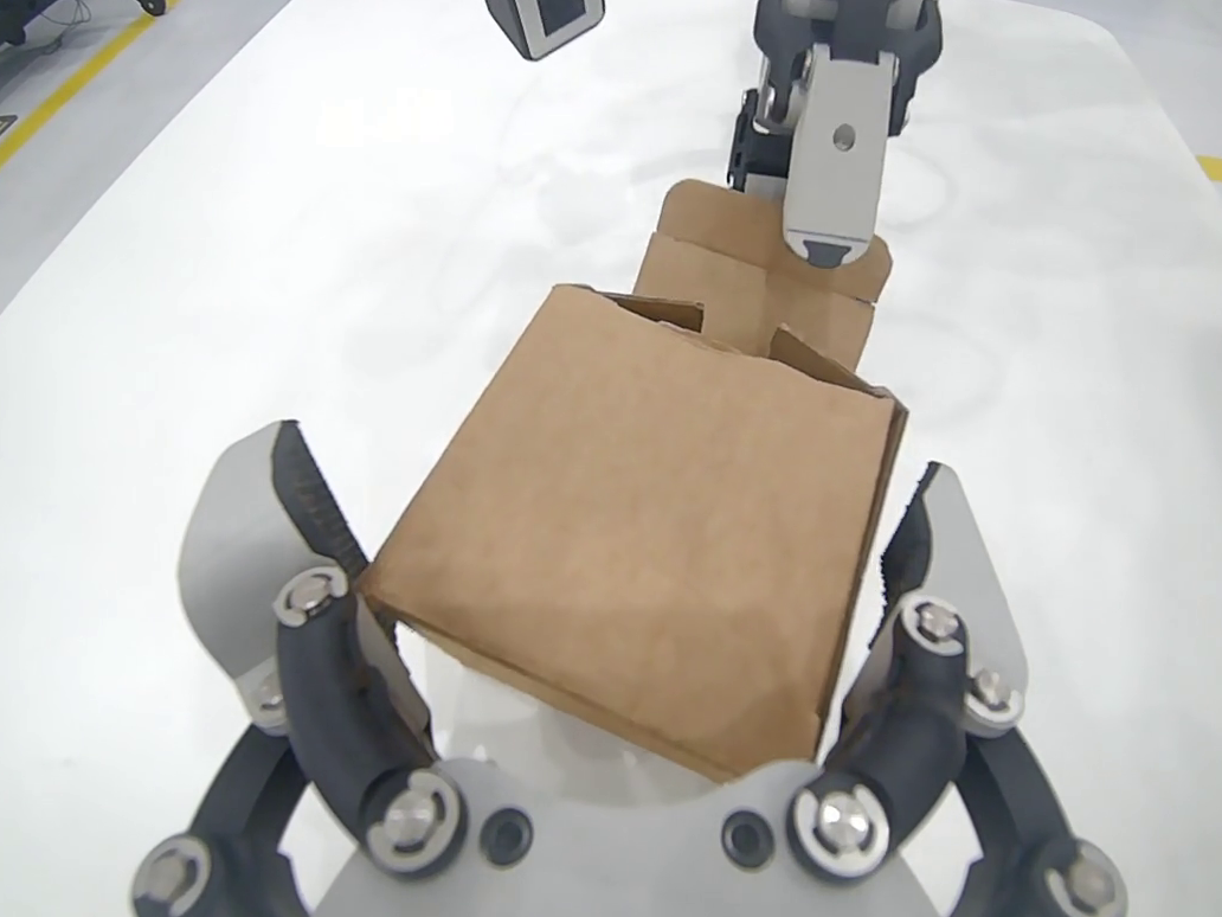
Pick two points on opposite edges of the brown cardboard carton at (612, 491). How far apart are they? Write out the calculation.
Actual size: about 8.0 cm
Opposite edges: (464, 423), (853, 602)
Apparent size = sqrt((853 - 464)^2 + (602 - 423)^2) = 428 px
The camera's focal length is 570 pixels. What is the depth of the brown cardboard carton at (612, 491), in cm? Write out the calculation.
Distance = focal length * actual size / apparent size = 570 * 8.0 / 428 = 10.7 cm
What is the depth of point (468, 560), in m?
0.098
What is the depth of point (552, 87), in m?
0.321
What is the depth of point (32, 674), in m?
0.157
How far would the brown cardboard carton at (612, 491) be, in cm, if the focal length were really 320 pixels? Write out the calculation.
Distance = focal length * actual size / apparent size = 320 * 8.0 / 428 = 6.0 cm
